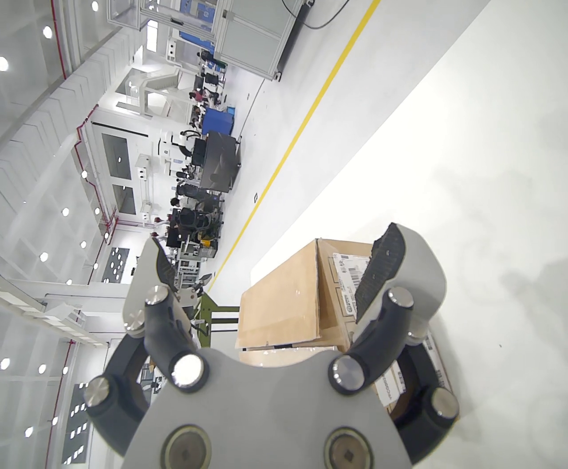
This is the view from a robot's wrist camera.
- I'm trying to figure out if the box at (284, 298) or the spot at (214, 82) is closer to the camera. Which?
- The box at (284, 298).
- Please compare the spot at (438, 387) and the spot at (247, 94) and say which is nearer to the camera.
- The spot at (438, 387).
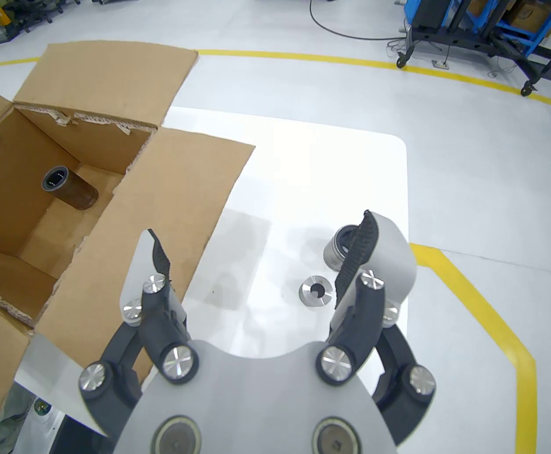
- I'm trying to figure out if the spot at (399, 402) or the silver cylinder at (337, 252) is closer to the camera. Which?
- The spot at (399, 402).
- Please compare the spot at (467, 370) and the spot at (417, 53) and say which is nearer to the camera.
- The spot at (467, 370).
